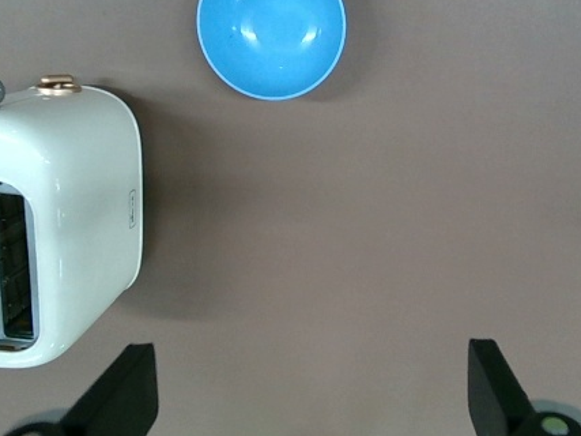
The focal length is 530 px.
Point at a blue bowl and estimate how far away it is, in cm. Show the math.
Location: (270, 12)
Endpoints: (197, 23), (344, 23)
Apparent span = 344 - 197 = 147 px
Physical span ≈ 13.3 cm
Depth = focal length × physical span / apparent span = 530 × 13.3 / 147 = 48.0 cm
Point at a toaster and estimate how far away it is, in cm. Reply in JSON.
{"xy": [42, 158], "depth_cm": 40.7}
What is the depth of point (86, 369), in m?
0.633
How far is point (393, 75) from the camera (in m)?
0.535
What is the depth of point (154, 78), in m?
0.544
